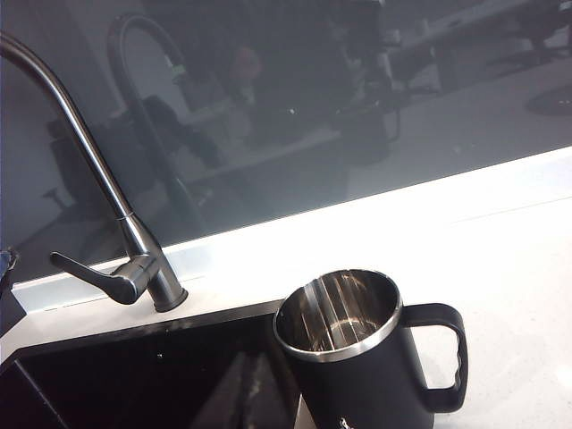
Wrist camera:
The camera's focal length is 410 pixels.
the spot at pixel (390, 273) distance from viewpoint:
463 mm.
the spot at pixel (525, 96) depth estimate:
462 mm.
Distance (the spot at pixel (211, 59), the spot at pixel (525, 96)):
370 mm.
